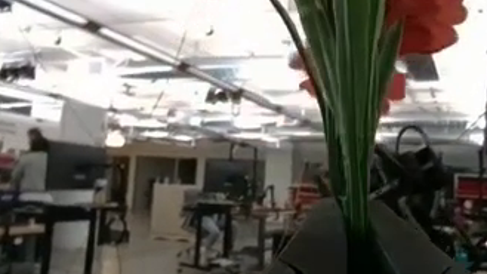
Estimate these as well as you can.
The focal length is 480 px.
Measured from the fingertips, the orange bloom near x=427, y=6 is five centimetres away.
